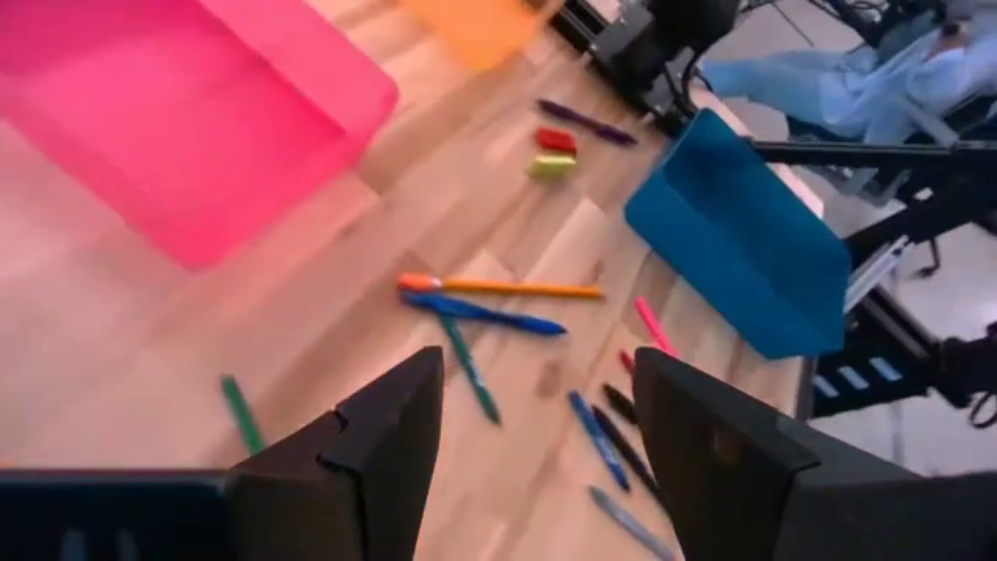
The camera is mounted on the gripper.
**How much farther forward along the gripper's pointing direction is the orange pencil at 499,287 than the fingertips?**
The orange pencil at 499,287 is 28.9 cm ahead.

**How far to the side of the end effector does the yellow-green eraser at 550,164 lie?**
I'd say 3.6 cm right.

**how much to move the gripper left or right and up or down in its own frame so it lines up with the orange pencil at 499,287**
Move the gripper 1.3 cm left and 8.7 cm down.

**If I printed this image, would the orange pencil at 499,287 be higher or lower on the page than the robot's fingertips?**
In the image, the orange pencil at 499,287 appears higher than the robot's fingertips.

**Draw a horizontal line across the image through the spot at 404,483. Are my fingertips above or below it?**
The fingertips appear above the spot at 404,483 in the image.

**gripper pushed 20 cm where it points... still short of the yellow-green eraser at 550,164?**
Yes.

